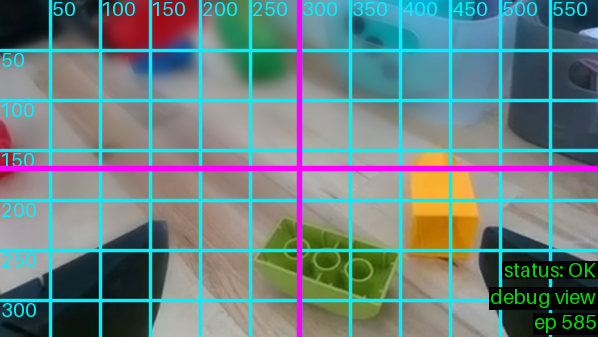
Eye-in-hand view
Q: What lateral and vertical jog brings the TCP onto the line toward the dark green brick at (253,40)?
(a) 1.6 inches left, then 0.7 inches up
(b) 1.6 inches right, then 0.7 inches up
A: a
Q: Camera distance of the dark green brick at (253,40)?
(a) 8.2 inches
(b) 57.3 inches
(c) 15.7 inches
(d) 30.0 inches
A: c
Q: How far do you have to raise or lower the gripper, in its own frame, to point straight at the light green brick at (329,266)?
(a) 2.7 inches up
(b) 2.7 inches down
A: b
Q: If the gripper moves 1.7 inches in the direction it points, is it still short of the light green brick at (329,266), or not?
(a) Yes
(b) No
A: a
